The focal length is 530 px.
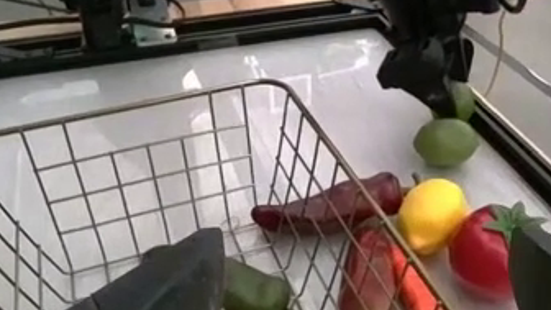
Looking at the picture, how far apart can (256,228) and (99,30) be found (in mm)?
364

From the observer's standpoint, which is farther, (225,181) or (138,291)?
(225,181)

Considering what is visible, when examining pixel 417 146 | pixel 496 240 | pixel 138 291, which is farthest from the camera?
pixel 417 146

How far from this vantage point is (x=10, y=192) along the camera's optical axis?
50.6 centimetres

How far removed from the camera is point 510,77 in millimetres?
2299

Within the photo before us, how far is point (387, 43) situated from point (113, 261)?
0.476 m

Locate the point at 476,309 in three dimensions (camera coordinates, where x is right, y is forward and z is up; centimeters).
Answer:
(14.9, 38.2, -11.4)

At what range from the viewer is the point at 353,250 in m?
0.403

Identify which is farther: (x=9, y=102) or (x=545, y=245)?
(x=9, y=102)

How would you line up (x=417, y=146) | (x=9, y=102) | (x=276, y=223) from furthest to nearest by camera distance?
1. (x=9, y=102)
2. (x=417, y=146)
3. (x=276, y=223)

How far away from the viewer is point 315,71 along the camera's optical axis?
2.208ft

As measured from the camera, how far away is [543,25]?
106.88 inches

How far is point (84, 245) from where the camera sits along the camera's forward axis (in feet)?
1.478

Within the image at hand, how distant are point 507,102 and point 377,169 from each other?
1.851 meters

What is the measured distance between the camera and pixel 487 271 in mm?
356

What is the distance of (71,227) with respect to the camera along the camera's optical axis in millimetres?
469

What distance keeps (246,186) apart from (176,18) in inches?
14.84

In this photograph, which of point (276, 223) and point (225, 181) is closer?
point (276, 223)

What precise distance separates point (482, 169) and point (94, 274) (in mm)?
361

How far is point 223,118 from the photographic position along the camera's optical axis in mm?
594

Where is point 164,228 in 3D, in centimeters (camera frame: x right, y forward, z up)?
(-9.2, 46.0, -6.2)

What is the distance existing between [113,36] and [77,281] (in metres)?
0.361

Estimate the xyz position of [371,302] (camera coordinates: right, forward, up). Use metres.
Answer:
(0.065, 0.352, -0.099)
